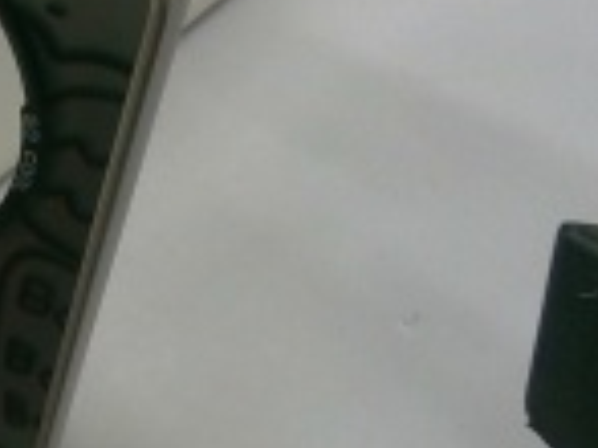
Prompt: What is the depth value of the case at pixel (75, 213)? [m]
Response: 0.130

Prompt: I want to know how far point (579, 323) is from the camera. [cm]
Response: 9.6

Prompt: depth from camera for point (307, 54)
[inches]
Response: 13.1

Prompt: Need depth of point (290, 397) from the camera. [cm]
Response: 23.7

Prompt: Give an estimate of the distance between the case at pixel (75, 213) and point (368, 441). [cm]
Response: 11.9

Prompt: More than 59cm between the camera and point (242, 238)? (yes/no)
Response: no

